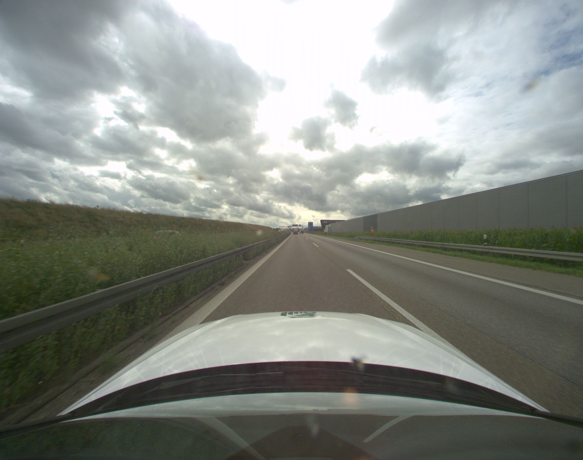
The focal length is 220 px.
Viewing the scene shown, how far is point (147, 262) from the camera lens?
3.96 meters

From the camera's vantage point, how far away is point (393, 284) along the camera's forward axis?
608cm

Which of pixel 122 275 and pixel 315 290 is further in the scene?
pixel 315 290

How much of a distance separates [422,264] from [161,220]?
151 feet

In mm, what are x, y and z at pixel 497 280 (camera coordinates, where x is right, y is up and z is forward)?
(5900, -1487, 6382)

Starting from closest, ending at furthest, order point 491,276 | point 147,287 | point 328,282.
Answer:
point 147,287 → point 328,282 → point 491,276

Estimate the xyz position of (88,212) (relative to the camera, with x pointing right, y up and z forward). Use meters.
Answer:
(-27.16, 2.09, 28.68)

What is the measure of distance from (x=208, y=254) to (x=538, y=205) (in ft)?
246

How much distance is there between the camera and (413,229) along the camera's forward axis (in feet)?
83.5

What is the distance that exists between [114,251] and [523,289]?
8697 mm

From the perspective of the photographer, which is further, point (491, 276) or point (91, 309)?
point (491, 276)

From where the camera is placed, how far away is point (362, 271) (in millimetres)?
7855

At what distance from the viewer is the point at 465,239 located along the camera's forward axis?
1666cm

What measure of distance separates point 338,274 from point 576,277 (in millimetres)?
8043

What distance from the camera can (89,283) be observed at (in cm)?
278

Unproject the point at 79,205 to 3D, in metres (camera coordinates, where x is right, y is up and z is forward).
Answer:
(-28.63, 3.05, 28.83)

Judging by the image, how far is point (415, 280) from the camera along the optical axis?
21.2 ft

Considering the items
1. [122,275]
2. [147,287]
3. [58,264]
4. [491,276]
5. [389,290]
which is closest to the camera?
[58,264]

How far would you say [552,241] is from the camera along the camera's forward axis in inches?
452

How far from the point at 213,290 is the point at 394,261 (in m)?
8.12

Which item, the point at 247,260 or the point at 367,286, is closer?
the point at 367,286

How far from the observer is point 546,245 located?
1131 cm

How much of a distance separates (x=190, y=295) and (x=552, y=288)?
889 centimetres
